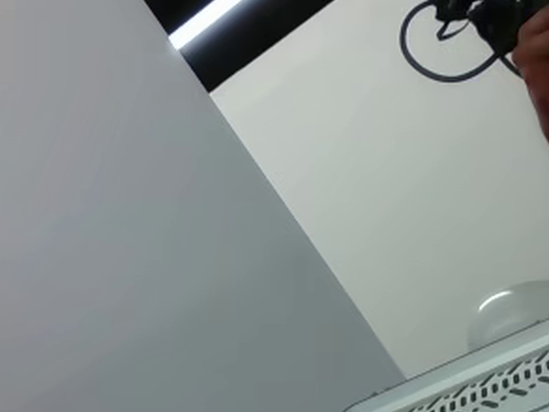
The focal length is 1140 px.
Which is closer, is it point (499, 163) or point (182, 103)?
point (182, 103)

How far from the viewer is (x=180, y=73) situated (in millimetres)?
972

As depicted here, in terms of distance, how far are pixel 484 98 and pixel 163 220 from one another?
5.154ft

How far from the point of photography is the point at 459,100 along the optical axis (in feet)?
7.87

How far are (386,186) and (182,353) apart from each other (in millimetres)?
1509

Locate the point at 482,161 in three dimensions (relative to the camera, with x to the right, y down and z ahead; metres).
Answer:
(0.417, -0.087, 2.321)

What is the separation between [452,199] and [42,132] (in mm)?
1444

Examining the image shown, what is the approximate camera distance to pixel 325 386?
2.801 ft

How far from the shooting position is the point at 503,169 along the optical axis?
2.30m

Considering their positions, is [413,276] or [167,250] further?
[413,276]

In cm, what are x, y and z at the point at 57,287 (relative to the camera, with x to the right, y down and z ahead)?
(-17.5, 6.6, 91.2)

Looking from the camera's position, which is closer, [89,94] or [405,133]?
[89,94]

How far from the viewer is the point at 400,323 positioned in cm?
221.2

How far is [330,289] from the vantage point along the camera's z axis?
0.88 metres

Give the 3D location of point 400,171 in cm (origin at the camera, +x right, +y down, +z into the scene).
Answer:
(25.7, -7.0, 235.7)

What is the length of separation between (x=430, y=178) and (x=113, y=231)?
148.0 cm

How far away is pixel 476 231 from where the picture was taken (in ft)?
7.41

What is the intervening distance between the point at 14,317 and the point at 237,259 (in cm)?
18.6

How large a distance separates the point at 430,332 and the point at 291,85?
0.67m

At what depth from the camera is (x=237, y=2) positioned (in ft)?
11.06

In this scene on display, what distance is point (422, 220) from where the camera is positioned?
2.29m
